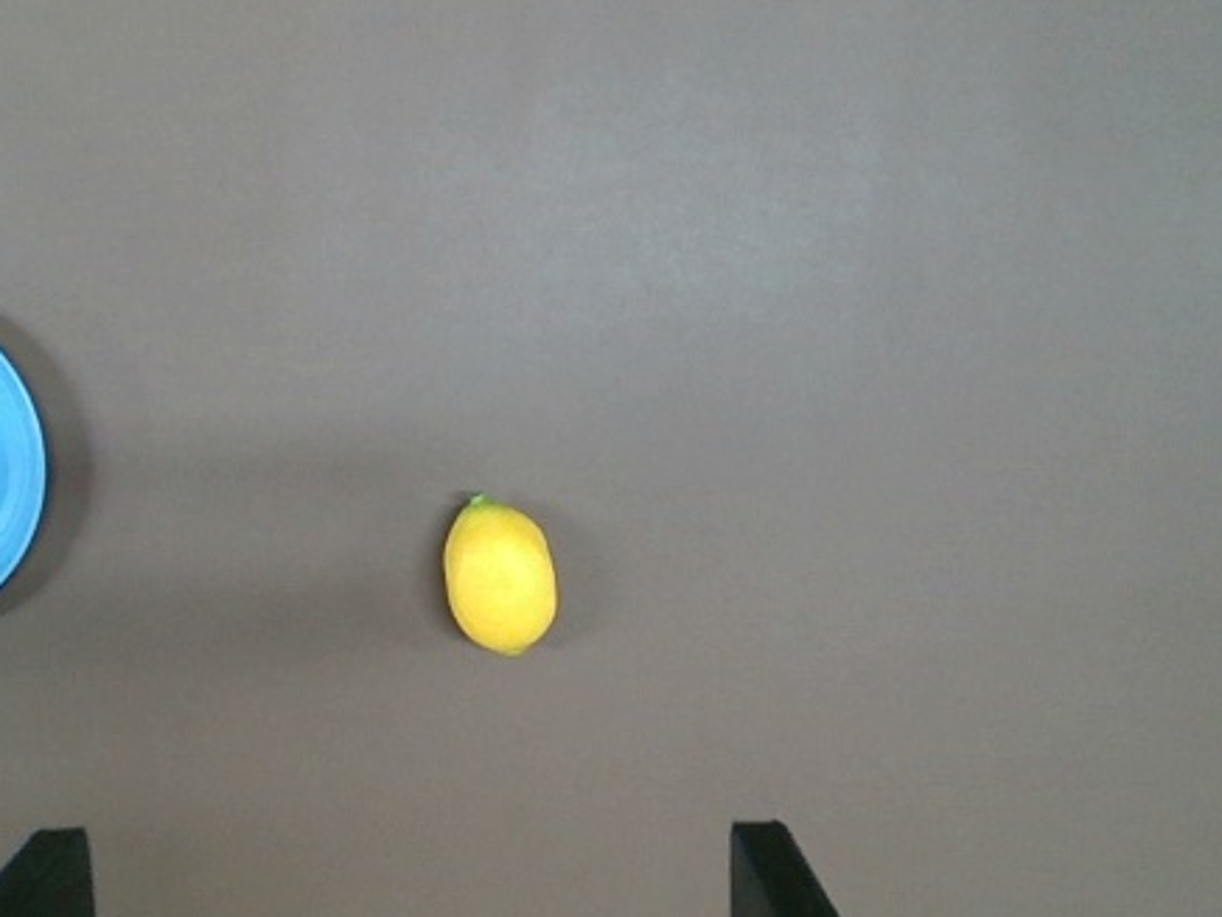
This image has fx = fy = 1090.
Quick one: is the lemon under 120 mm wide? Write 1 for yes and 0 for no. 1
What's the overall length of the lemon (millimetres)? Leave out the unit. 84
